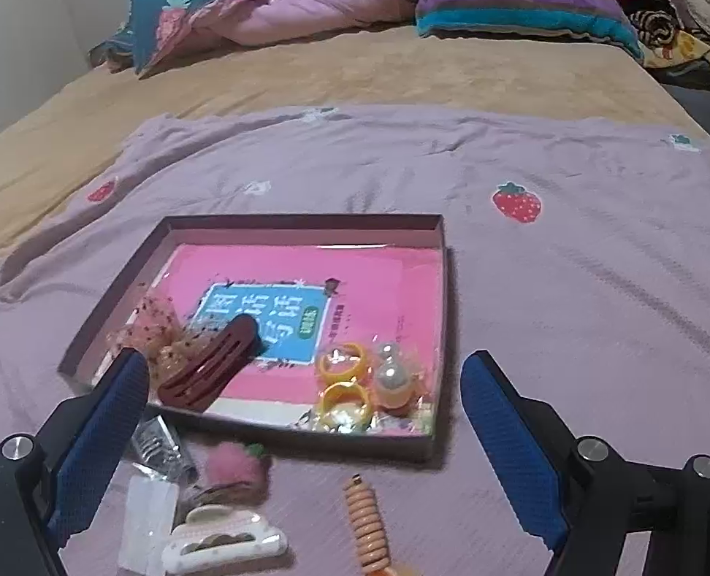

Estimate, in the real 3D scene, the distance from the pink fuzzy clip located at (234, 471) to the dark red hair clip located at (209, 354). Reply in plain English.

They're about 11.4cm apart.

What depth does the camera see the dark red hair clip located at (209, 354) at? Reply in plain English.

Around 34.4cm.

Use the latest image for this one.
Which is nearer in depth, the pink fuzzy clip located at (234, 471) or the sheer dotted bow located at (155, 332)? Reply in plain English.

The pink fuzzy clip, I think.

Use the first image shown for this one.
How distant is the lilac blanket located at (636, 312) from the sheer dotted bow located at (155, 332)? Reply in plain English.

About 41.1cm apart.

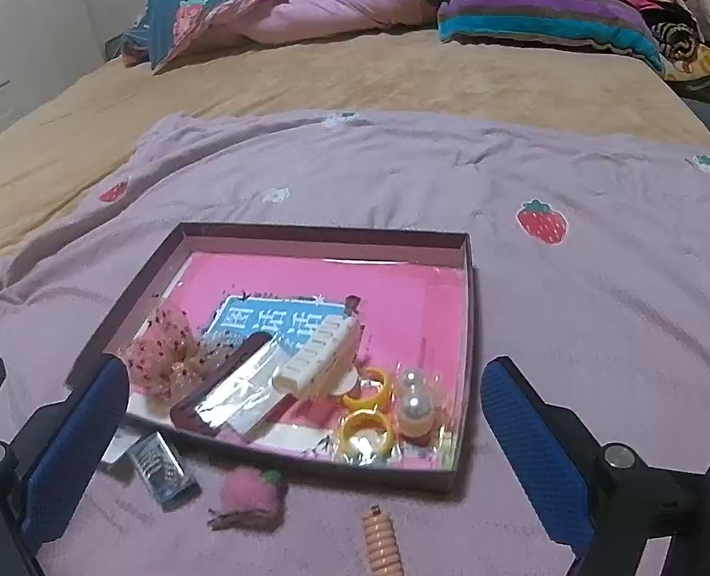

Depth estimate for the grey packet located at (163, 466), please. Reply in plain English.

Close to 27.1cm.

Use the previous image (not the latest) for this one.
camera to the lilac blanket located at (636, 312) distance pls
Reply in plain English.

I'd say 33.4cm.

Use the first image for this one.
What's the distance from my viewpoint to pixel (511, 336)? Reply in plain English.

34.3cm, roughly.

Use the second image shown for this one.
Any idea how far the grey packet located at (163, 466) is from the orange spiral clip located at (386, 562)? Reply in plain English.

Looks like 15.9cm.

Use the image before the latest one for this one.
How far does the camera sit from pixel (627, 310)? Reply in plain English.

Its depth is about 33.8cm.

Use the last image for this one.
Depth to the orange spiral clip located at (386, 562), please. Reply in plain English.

Roughly 22.9cm.

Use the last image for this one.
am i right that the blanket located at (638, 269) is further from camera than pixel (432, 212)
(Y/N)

N

